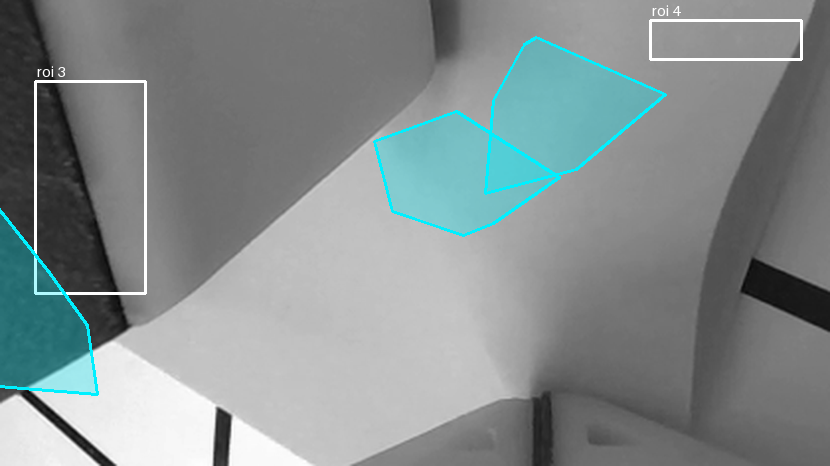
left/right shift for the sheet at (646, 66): Right by 1.0 centimetres.
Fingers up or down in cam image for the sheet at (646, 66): Up.
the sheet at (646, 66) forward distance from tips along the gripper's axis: 0.5 centimetres.
